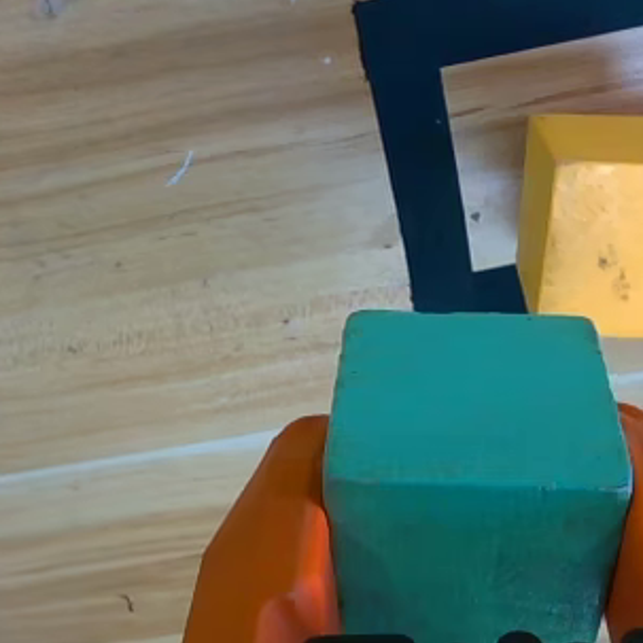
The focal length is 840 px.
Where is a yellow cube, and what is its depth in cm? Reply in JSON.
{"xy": [627, 226], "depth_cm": 17.2}
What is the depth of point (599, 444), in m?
0.114
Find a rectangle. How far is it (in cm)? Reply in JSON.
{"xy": [410, 134], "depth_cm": 24.0}
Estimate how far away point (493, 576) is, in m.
0.119
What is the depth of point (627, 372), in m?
0.284
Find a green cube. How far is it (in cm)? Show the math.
Position in the image: (472, 476)
Endpoints: (323, 482), (630, 491)
Apparent size = √((630 - 323)² + (491 - 482)²) = 307 px
Actual size ≈ 4.0 cm
Depth = focal length · actual size / apparent size = 840 · 4.0 / 307 = 10.9 cm
